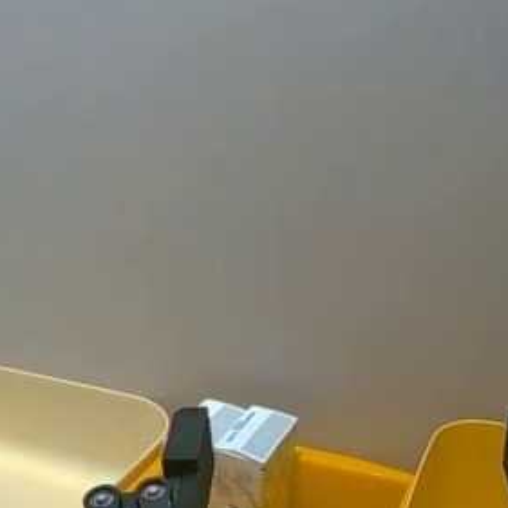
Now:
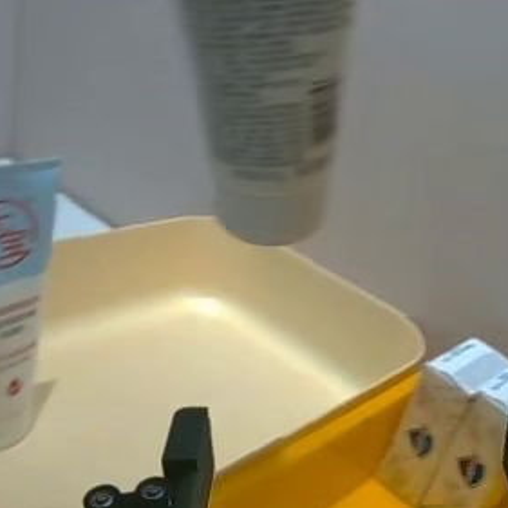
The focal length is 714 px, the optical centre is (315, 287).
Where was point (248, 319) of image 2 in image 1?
[1, 451]
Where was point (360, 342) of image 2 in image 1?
[115, 436]
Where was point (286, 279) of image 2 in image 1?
[26, 400]
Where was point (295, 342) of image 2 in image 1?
[55, 458]
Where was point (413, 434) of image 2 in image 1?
out of view
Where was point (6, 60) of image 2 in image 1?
out of view
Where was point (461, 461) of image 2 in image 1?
out of view
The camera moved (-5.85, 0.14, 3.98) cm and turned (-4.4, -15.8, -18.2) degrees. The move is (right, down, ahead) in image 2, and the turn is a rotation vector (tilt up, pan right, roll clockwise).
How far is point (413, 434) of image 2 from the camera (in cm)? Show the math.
Match in image 1: out of view, so can't triangulate
Depth ≈ 44.8 cm
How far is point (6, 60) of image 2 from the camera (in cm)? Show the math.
Match in image 1: out of view, so can't triangulate
Depth ≈ 80.7 cm
